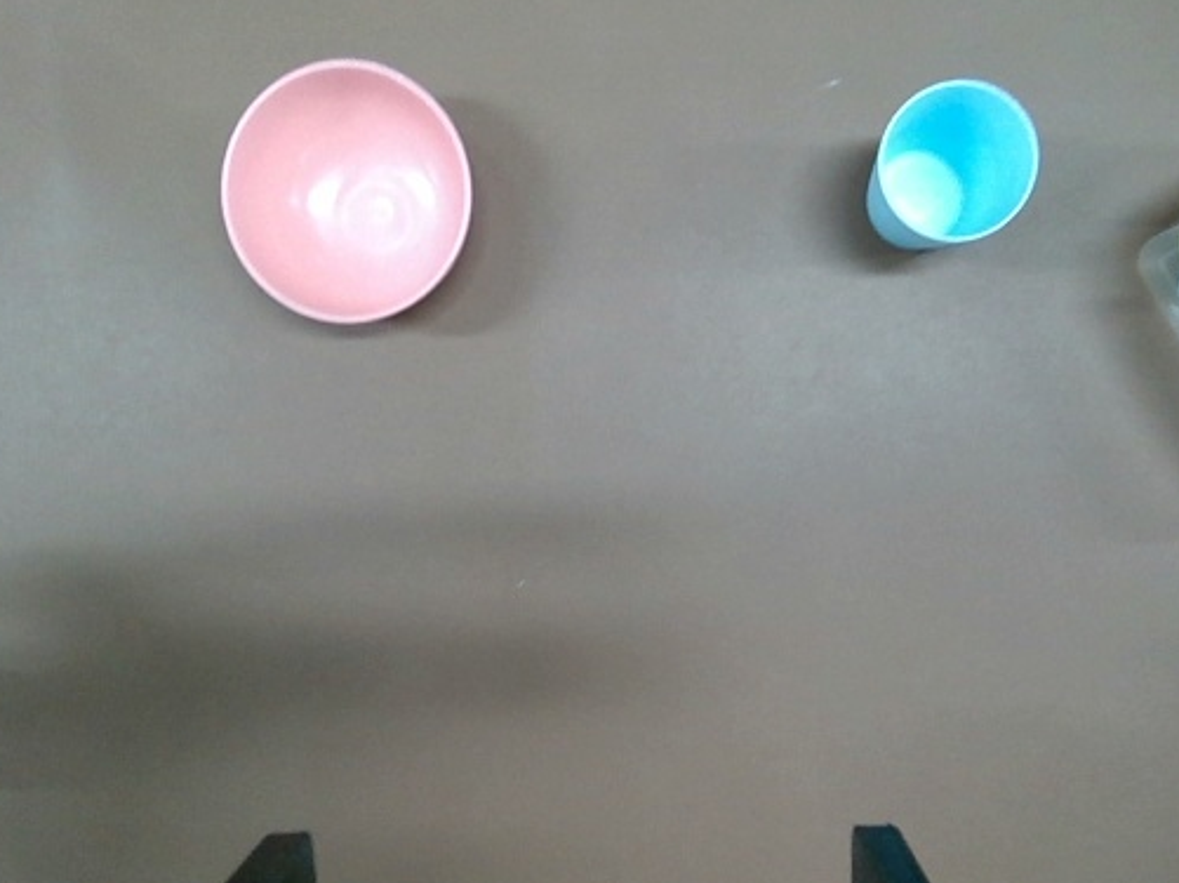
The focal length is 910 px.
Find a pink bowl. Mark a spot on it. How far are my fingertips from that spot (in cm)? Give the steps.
Where the fingertips would meet: pixel (588, 839), depth ≈ 16.4 cm
Pink bowl: pixel (347, 168), depth ≈ 51.1 cm
Ahead = object depth - fingertip depth = 51.1 - 16.4 = 34.7 cm
Right of the fingertips ≈ -15.9 cm
Down from the fingertips ≈ -25.1 cm
Distance = √(ahead² + right² + down²) = √(34.7² + (-15.9)² + (-25.1)²) = 45.7 cm
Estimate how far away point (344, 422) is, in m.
0.540
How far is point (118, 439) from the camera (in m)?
0.546
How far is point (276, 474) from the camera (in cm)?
54.5
